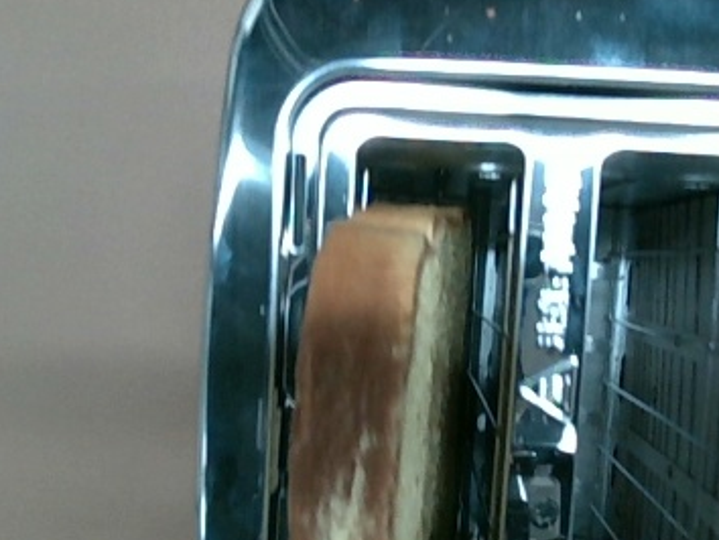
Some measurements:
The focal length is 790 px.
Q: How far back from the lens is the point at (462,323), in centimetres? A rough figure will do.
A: 18 centimetres
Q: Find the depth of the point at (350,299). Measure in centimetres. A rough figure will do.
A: 13 centimetres
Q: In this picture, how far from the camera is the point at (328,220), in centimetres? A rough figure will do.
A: 17 centimetres
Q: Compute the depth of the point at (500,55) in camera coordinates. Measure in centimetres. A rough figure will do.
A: 17 centimetres
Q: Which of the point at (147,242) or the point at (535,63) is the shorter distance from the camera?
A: The point at (535,63)
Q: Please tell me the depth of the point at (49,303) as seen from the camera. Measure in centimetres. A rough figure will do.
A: 37 centimetres
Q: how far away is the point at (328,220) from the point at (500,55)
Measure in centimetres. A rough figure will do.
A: 5 centimetres
